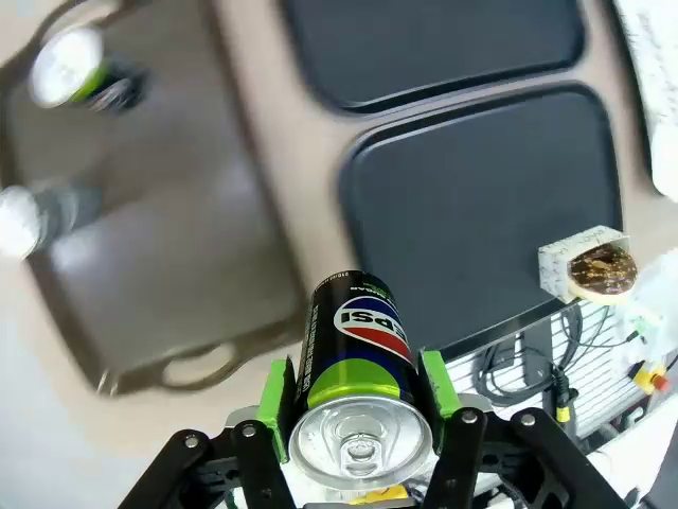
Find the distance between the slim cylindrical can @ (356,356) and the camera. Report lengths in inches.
5.1 in

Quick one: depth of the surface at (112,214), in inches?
13.2 in

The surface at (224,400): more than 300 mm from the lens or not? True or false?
true

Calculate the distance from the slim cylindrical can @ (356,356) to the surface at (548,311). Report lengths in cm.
37.7 cm

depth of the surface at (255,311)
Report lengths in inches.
15.0 in

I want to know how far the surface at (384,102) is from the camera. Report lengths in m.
0.336 m

